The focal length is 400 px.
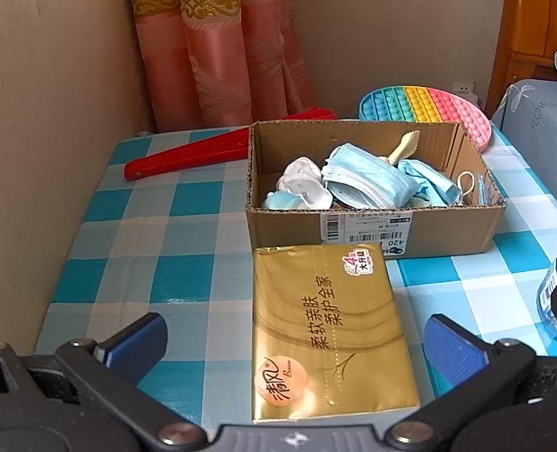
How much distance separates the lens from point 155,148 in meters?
0.521

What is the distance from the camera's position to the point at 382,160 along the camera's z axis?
0.370 meters

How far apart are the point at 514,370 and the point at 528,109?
1.088m

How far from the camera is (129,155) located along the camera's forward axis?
1.690 feet

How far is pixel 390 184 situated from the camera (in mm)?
350

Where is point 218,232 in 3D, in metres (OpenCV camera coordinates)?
(-0.060, 0.006, 0.396)

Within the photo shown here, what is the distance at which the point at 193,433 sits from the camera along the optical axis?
0.204 feet

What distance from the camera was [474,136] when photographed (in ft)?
1.608

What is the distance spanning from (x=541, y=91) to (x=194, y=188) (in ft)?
3.277

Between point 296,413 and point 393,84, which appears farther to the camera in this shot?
point 393,84

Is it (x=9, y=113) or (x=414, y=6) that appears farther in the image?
(x=414, y=6)

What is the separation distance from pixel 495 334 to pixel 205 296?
0.251m

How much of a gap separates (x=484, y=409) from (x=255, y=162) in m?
0.362

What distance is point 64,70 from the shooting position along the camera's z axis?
37.4 centimetres

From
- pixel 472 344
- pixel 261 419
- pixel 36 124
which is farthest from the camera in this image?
pixel 36 124

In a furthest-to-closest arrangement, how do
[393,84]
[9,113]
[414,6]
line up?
[393,84] > [414,6] > [9,113]

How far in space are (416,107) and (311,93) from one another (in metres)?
0.687

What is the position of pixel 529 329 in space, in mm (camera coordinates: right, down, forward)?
(216, 90, 284)

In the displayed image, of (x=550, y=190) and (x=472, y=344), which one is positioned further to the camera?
(x=550, y=190)

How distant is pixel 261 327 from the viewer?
0.242 metres

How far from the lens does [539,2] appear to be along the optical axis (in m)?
0.808

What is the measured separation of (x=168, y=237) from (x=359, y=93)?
1020 millimetres

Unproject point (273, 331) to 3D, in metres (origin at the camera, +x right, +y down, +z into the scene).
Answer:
(-0.003, 0.065, 0.239)
